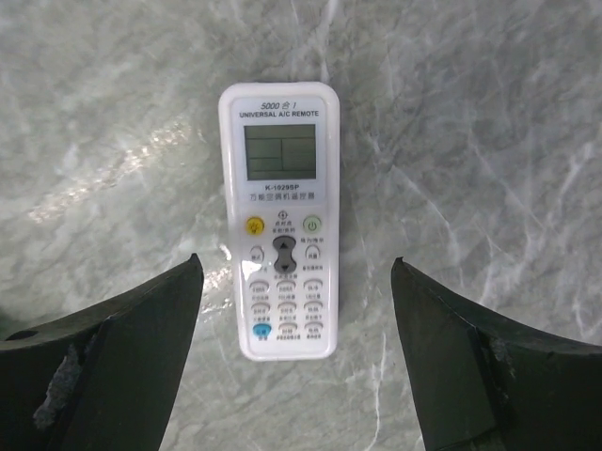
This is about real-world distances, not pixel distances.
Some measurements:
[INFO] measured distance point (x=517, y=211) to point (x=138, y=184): 0.19m
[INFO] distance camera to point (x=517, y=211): 0.19m
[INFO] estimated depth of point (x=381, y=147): 0.18m
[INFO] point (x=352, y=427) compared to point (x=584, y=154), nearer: point (x=584, y=154)
